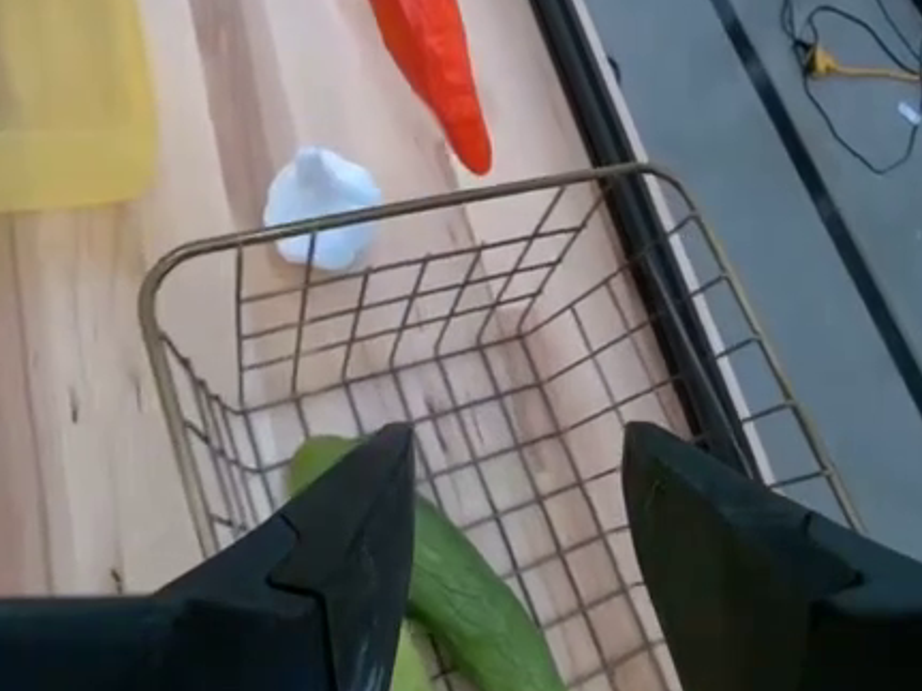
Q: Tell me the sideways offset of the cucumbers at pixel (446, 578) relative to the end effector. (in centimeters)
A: Left 1.3cm
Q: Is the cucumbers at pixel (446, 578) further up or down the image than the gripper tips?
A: Down
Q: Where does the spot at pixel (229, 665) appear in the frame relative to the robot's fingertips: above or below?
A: Below
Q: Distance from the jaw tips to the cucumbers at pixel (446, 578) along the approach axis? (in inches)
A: 5.4in
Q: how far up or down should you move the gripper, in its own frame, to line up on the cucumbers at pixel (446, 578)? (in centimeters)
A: Down 13.8cm
